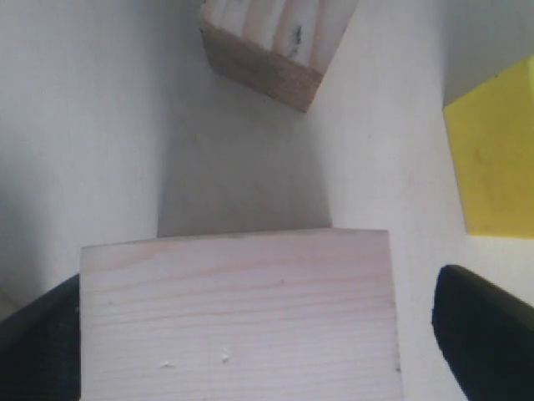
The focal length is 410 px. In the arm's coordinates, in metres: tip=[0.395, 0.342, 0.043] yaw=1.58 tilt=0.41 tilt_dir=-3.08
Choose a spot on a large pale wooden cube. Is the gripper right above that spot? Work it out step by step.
Large pale wooden cube: at (277, 317)
Where the gripper would land: (271, 299)
Gap right in the picture ≈ 0.001 m
Gap up in the picture ≈ -0.001 m
Picture right, in the arm's axes = (cos(yaw), sin(yaw)) = (cos(1.58), sin(1.58)) = (-0.009, 1.000)
Picture up, in the arm's axes = (-sin(yaw), cos(yaw)) = (-1.000, -0.009)
Move = gap right * picture right + gap up * picture up = 0.001 * (-0.009, 1.000) + (-0.001) * (-1.000, -0.009) = (0.001, 0.001) m
Target = tip + move = (0.395, 0.342) + (0.001, 0.001) = (0.396, 0.343) m
Distance to move = sqrt(0.001^2 + 0.001^2) = 0.001 m
Lined up (within 0.02 m)? 0.001 < 0.02, so yes
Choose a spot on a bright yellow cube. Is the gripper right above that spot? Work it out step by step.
Bright yellow cube: at (490, 121)
Where the gripper would land: (271, 299)
Gap right in the picture ≈ 0.083 m
Gap up in the picture ≈ 0.061 m
Picture right, in the arm's axes = (cos(yaw), sin(yaw)) = (cos(1.58), sin(1.58)) = (-0.009, 1.000)
Picture up, in the arm's axes = (-sin(yaw), cos(yaw)) = (-1.000, -0.009)
Move = gap right * picture right + gap up * picture up = 0.083 * (-0.009, 1.000) + 0.061 * (-1.000, -0.009) = (-0.062, 0.082) m
Target = tip + move = (0.395, 0.342) + (-0.062, 0.082) = (0.333, 0.424) m
Distance to move = sqrt((-0.062)^2 + 0.082^2) = 0.103 m
Lined up (within 0.02 m)? 0.103 >= 0.02, so no
